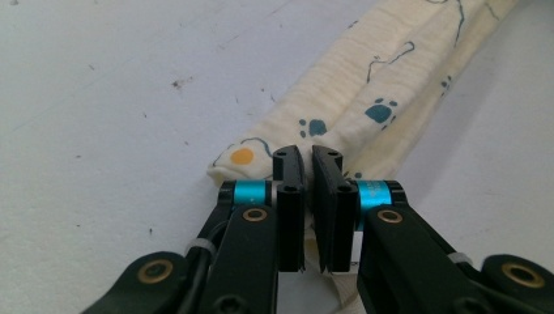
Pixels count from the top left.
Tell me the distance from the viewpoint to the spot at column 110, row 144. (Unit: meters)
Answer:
0.149 m, roughly.
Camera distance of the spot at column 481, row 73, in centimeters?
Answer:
Estimated at 18.4 cm.
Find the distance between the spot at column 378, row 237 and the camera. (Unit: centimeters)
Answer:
Approximately 6.4 cm.
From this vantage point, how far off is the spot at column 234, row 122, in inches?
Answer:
Somewhere near 6.2 in.
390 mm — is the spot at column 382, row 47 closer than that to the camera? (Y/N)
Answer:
Y
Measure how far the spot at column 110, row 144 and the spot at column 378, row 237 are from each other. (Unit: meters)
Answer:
~0.142 m
